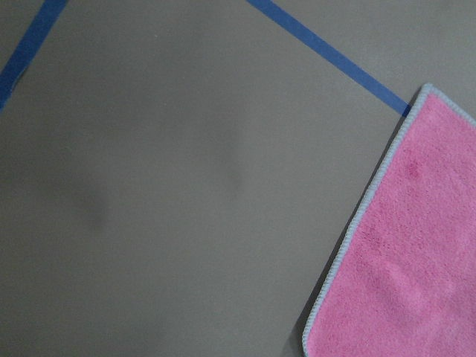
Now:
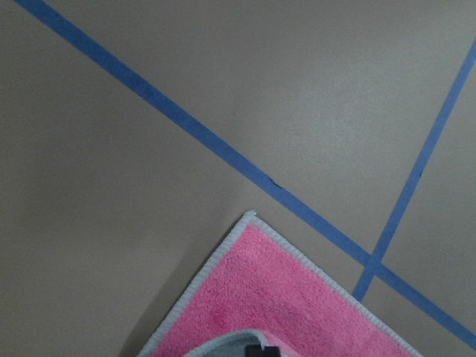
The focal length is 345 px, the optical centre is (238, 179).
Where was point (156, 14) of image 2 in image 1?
[379, 19]
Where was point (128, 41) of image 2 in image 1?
[360, 47]
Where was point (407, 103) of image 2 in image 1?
out of view
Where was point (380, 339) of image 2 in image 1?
out of view
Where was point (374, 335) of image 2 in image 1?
out of view
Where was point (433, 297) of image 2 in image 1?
out of view
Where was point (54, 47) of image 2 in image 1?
[311, 62]
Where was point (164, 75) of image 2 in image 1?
[387, 72]
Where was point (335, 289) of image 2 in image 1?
out of view
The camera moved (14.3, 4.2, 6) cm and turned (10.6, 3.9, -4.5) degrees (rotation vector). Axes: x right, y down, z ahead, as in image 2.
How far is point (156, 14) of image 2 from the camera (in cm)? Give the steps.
Same point in image 1: (379, 19)
Lens distortion: small
With the camera's turn undone = (379, 19) rotated by (-10.6, -3.9, 4.5) degrees = (353, 103)
Shift in x = 353 - 156 = 197 px
Pixels from centre = 353 - 238 = 115 px
Depth = (focal length · move right - pixels from centre · move ahead) / shift = (345 · 14.3 - 115 · 6) / 197 = (4933.5 - 690) / 197 = 4243.5 / 197 = 21.5 cm
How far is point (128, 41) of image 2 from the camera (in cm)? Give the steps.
Same point in image 1: (360, 47)
Lens distortion: small
With the camera's turn undone = (360, 47) rotated by (-10.6, -3.9, 4.5) degrees = (336, 126)
Shift in x = 336 - 128 = 208 px
Pixels from centre = 336 - 238 = 98 px
Depth = (focal length · move right - pixels from centre · move ahead) / shift = (345 · 14.3 - 98 · 6) / 208 = (4933.5 - 588) / 208 = 4345.5 / 208 = 20.9 cm
